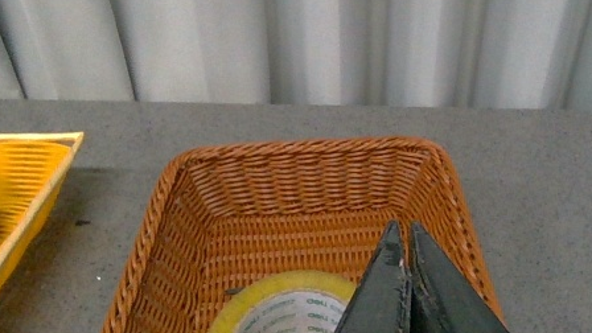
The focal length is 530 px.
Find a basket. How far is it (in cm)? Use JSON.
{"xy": [238, 214], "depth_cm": 47.0}
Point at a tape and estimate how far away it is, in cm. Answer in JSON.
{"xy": [283, 307], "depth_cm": 34.5}
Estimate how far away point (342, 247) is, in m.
0.44
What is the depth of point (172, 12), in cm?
59.7
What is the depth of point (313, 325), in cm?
35.9
